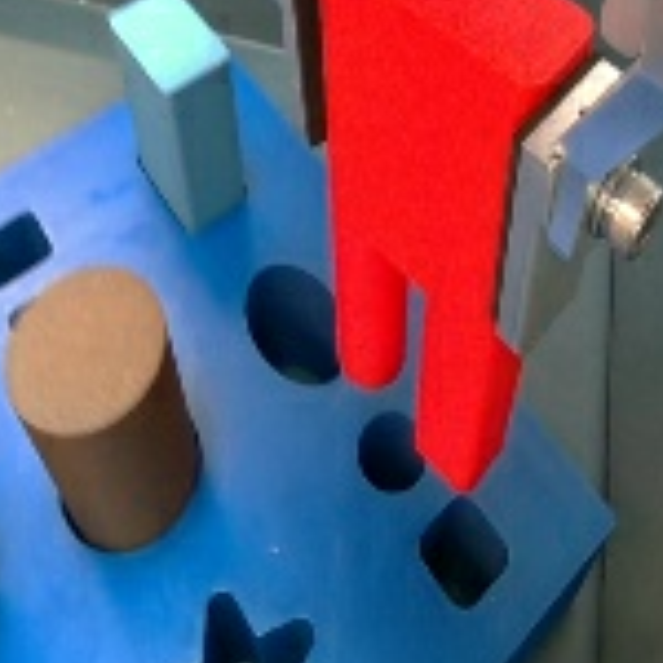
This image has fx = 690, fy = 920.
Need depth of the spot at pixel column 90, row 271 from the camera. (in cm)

Estimated at 19.2 centimetres.

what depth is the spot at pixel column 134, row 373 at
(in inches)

It's 7.0 inches away.

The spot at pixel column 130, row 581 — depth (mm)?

205 millimetres.

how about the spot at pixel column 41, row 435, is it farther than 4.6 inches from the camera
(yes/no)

yes

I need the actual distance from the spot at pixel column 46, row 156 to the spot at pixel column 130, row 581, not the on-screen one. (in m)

roughly 0.146 metres

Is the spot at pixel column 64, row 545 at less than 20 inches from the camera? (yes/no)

yes

